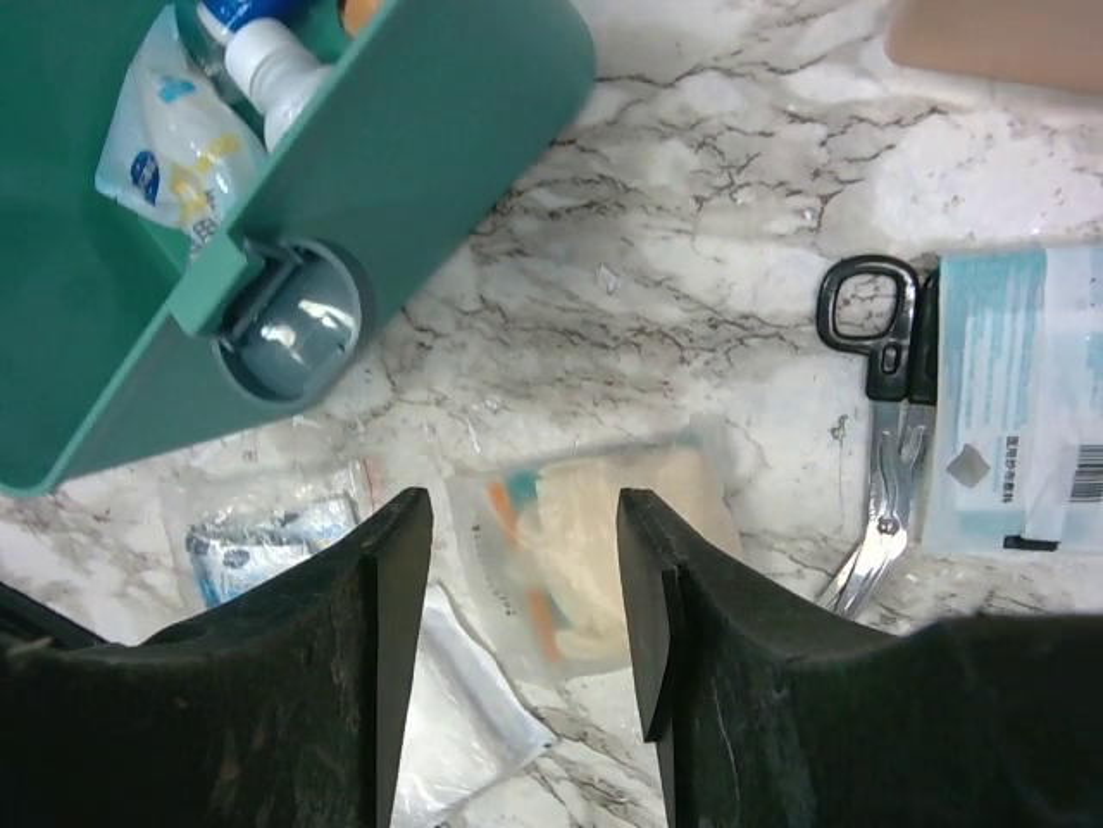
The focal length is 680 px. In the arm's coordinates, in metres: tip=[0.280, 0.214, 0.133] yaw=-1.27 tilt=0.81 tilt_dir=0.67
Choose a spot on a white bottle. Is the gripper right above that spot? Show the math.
White bottle: pixel (278, 73)
Going straight down, the gripper lands at: (643, 424)
Offset right in the image: about -0.124 m
Offset up in the image: about 0.127 m
Image right, in the arm's axes = (cos(yaw), sin(yaw)) = (cos(-1.27), sin(-1.27)) = (0.296, -0.955)
Image up, in the arm's axes = (-sin(yaw), cos(yaw)) = (0.955, 0.296)
Move = offset right * image right + offset up * image up = -0.124 * (0.296, -0.955) + 0.127 * (0.955, 0.296) = (0.085, 0.156) m
Target = tip + move = (0.280, 0.214) + (0.085, 0.156) = (0.365, 0.370) m
Length of the move = sqrt(0.085^2 + 0.156^2) = 0.178 m
Lined up (within 0.02 m)? 0.178 >= 0.02, so no
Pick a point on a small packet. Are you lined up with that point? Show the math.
Small packet: pixel (538, 518)
Going straight down, the gripper lands at: (643, 424)
Offset right in the image: about -0.039 m
Offset up in the image: about -0.038 m
Image right, in the arm's axes = (cos(yaw), sin(yaw)) = (cos(-1.27), sin(-1.27)) = (0.296, -0.955)
Image up, in the arm's axes = (-sin(yaw), cos(yaw)) = (0.955, 0.296)
Move = offset right * image right + offset up * image up = -0.039 * (0.296, -0.955) + (-0.038) * (0.955, 0.296) = (-0.048, 0.026) m
Target = tip + move = (0.280, 0.214) + (-0.048, 0.026) = (0.232, 0.240) m
Length of the move = sqrt((-0.048)^2 + 0.026^2) = 0.055 m
Lined up (within 0.02 m)? 0.055 >= 0.02, so no
